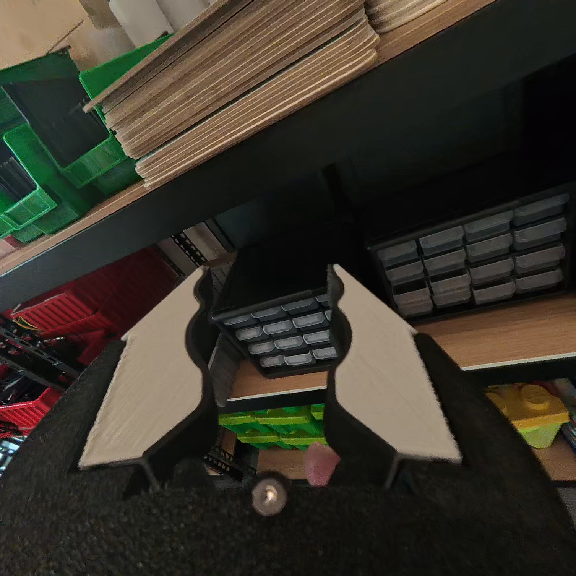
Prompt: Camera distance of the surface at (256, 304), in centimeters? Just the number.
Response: 51.6

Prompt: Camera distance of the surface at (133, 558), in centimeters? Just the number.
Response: 4.2

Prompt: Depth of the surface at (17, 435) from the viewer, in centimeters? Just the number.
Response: 83.8

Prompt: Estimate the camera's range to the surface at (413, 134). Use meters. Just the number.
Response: 0.486

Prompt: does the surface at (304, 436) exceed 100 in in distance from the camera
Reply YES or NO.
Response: NO

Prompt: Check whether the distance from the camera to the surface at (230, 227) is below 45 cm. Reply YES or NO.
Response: NO

